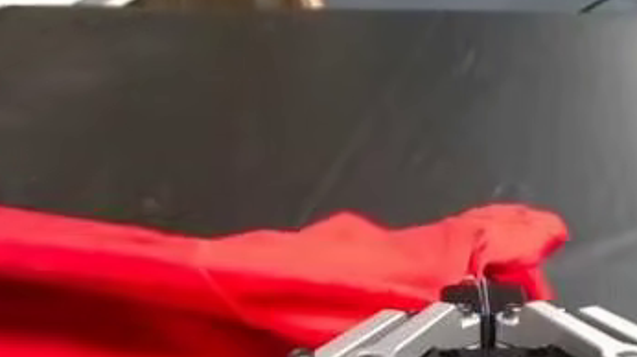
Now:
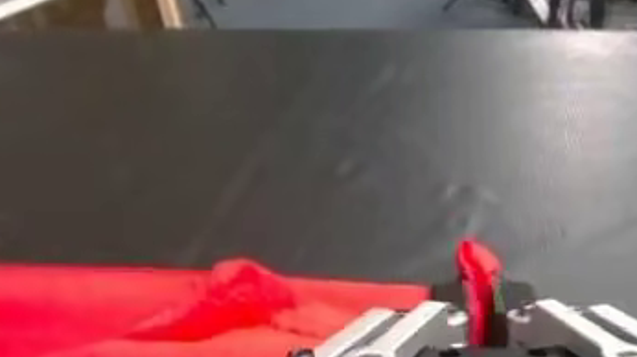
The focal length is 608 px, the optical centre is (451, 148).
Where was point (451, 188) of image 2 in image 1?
[504, 184]
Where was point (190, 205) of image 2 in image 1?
[300, 187]
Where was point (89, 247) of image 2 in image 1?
[228, 218]
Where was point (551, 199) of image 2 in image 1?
[586, 201]
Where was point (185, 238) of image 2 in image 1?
[294, 216]
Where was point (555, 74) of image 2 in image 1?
[626, 70]
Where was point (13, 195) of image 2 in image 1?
[177, 170]
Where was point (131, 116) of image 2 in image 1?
[260, 100]
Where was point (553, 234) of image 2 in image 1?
[579, 235]
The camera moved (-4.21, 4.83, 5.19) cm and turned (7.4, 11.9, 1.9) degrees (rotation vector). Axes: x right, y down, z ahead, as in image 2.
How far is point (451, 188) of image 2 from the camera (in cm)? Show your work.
Same point in image 1: (504, 184)
Lens distortion: small
Corrected for the turn = (504, 184) rotated by (-7.4, -11.9, -1.9) degrees = (379, 265)
Disparity in y = 265 - 188 = 77 px
Pixels from centre = 265 - 148 = 117 px
Depth = (focal length * move down - pixels from centre * move ahead) / disparity = (608 * 4.83 - 117 * 5.19) / 77 = (2936.64 - 607.23) / 77 = 2329.41 / 77 = 30.3 cm
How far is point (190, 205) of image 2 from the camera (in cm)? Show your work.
Same point in image 1: (300, 187)
Lens distortion: small
Corrected for the turn = (300, 187) rotated by (-7.4, -11.9, -1.9) degrees = (155, 281)
Disparity in y = 281 - 205 = 76 px
Pixels from centre = 281 - 148 = 133 px
Depth = (focal length * move down - pixels from centre * move ahead) / disparity = (608 * 4.83 - 133 * 5.19) / 76 = (2936.64 - 690.27) / 76 = 2246.37 / 76 = 29.6 cm
